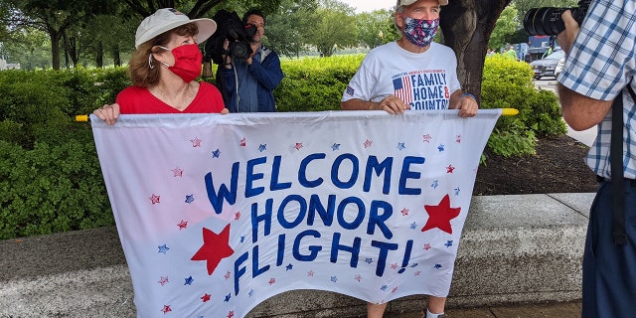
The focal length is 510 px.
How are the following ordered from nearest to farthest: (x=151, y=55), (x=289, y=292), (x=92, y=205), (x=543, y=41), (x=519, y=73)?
(x=151, y=55) < (x=289, y=292) < (x=92, y=205) < (x=519, y=73) < (x=543, y=41)

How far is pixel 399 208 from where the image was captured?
2602mm

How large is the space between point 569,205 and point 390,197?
74.5 inches

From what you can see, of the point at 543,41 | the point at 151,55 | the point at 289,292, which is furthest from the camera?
the point at 543,41

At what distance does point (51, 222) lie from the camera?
3.48 meters

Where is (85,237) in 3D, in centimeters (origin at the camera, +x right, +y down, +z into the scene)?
(-139, 47, 305)

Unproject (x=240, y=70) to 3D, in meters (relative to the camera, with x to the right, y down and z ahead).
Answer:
(-0.56, -0.64, 3.69)

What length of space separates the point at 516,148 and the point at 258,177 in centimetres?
449

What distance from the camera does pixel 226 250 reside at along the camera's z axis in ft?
7.81

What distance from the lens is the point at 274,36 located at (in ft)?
170

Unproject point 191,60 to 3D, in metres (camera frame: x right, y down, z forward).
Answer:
(-0.62, -0.48, 2.48)

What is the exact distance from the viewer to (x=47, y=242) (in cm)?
300

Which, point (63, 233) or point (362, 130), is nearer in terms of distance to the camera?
point (362, 130)

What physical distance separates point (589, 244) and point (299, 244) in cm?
132

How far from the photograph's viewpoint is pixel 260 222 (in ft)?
8.12

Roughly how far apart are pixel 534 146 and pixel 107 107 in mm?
5581

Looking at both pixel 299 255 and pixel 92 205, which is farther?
pixel 92 205

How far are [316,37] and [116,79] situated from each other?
5178 centimetres

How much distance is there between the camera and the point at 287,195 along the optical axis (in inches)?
97.7

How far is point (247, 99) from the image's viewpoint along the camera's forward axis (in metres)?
3.69

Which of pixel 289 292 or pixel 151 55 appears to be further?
pixel 289 292

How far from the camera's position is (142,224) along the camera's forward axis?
2.21m

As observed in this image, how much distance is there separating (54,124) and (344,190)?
13.1ft
